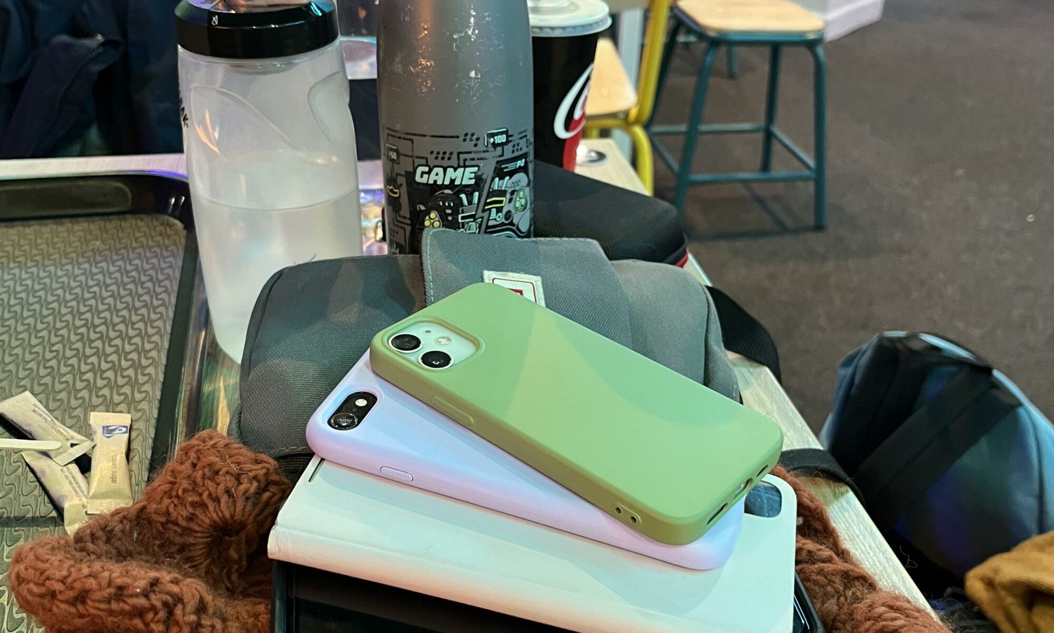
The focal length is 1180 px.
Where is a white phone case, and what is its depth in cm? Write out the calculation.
Position in the image: (484, 472)
Edges: (319, 409), (724, 561)
Span in pixels = sqrt((724 - 319)^2 + (561 - 409)^2) = 433 px
Physical span ≈ 14.0 cm
Distance = focal length * physical span / span in pixels = 1180 * 14.0 / 433 = 38.2 cm
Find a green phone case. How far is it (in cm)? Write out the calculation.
Position in the image: (588, 413)
Edges: (395, 325), (749, 486)
Span in pixels = sqrt((749 - 395)^2 + (486 - 325)^2) = 389 px
Physical span ≈ 12.9 cm
Distance = focal length * physical span / span in pixels = 1180 * 12.9 / 389 = 39.1 cm
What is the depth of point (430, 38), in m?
0.470
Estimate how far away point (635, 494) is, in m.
0.363
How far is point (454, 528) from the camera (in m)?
0.375
